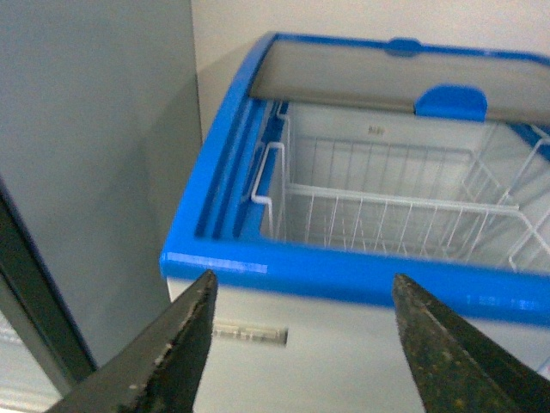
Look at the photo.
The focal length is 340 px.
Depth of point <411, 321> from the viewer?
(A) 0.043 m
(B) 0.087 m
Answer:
(B)
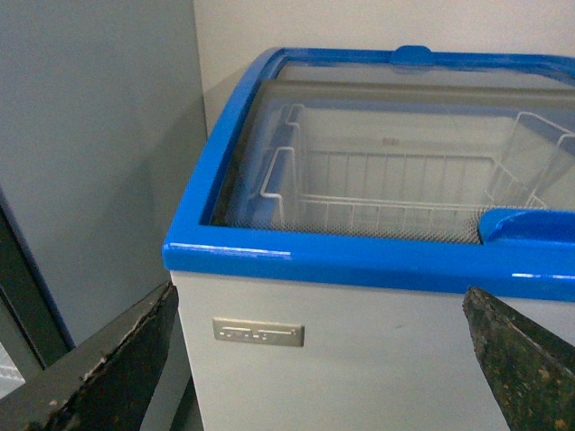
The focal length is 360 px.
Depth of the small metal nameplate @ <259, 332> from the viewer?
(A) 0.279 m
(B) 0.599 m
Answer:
(A)
